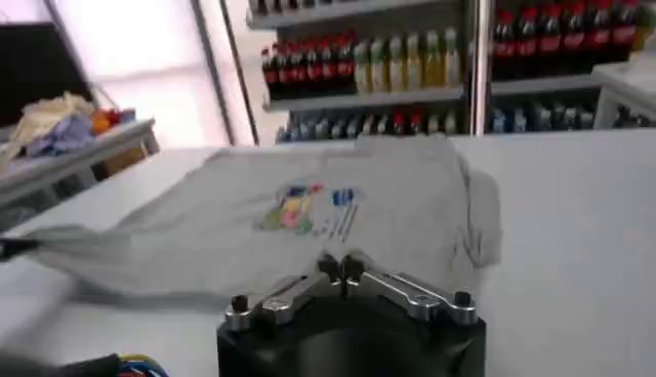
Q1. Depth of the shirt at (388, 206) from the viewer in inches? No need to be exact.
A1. 20

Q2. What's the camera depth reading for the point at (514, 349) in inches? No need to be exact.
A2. 11

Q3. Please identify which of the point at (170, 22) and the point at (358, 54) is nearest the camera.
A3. point at (358, 54)

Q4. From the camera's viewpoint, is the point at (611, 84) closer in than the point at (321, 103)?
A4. Yep.

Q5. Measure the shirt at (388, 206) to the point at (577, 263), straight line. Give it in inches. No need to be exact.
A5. 9

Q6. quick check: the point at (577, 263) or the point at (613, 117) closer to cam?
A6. point at (577, 263)

